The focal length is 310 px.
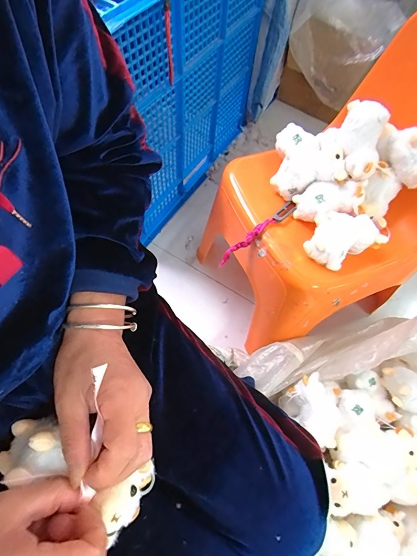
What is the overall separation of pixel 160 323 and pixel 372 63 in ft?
3.284

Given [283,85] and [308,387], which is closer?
[308,387]

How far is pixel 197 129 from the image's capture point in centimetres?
85.1

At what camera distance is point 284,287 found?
52.2 centimetres

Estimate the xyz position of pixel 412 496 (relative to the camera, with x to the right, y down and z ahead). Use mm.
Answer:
(337, 361, 517)

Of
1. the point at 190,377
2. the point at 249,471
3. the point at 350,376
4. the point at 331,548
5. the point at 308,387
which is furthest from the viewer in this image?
the point at 350,376

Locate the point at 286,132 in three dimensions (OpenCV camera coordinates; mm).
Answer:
(147, -276, 592)

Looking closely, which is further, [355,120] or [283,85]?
[283,85]

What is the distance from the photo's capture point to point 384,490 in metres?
0.527

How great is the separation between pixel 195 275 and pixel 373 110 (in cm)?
53.5

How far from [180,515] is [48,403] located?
161 millimetres

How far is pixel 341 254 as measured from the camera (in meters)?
0.493

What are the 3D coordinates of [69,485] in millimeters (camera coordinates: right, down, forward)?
(-100, 150, 225)

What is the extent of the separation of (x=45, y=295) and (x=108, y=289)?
5.3 centimetres

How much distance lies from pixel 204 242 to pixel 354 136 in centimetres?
41.8

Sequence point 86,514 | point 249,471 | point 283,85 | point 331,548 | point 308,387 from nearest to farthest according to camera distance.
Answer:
point 86,514 → point 249,471 → point 331,548 → point 308,387 → point 283,85

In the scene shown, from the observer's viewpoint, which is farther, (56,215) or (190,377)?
(190,377)

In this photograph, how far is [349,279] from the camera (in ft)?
1.709

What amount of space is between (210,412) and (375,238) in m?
0.395

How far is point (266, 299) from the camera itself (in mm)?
587

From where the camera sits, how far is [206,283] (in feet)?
2.774

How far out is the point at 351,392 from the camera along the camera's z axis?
0.597 m

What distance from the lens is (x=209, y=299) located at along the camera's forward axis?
0.826m
